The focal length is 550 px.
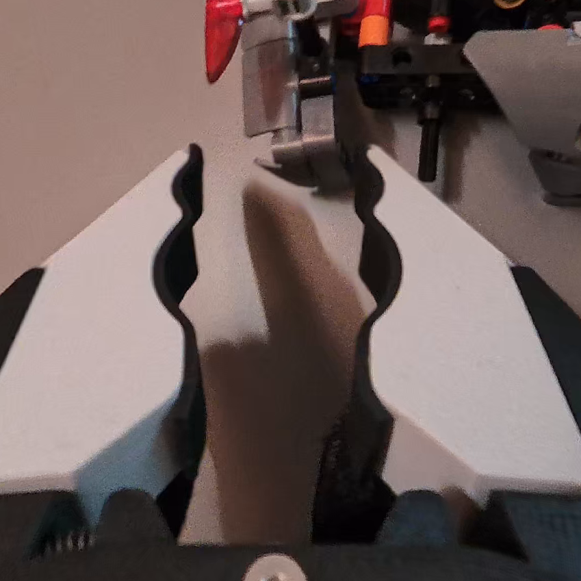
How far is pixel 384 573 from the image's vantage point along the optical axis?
5.5cm

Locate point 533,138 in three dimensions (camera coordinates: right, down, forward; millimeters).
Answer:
(49, -32, 108)

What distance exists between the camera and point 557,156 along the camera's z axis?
11.4 cm

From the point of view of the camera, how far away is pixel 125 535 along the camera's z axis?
6.0 centimetres

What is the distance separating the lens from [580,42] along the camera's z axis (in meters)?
0.10

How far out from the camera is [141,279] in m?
0.09

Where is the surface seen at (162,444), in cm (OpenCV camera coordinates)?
(-1.6, 1.8, 7.3)

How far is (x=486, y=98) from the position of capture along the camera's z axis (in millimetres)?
135

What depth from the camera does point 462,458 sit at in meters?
0.07

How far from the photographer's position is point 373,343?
81 mm

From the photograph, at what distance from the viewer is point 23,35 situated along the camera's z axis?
195mm

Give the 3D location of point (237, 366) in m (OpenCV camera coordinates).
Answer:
(-0.016, 0.020, 0.167)

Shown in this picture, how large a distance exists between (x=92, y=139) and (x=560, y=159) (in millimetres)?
147
